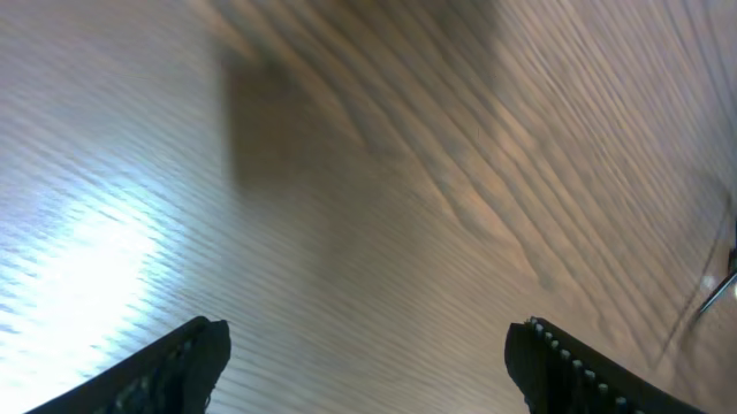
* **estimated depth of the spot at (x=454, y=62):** 19.8 cm.
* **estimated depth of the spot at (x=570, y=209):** 25.3 cm.
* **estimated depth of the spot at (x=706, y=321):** 35.0 cm.
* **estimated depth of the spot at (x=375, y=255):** 20.9 cm.
